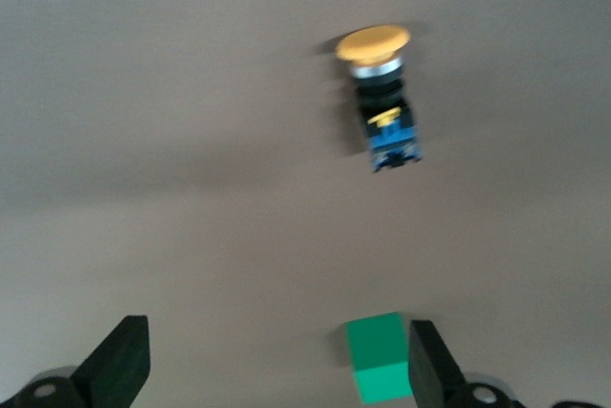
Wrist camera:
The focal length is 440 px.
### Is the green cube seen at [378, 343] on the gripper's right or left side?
right

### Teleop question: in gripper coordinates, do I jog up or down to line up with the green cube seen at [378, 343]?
down

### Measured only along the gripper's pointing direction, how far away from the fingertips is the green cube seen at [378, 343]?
19.8 centimeters

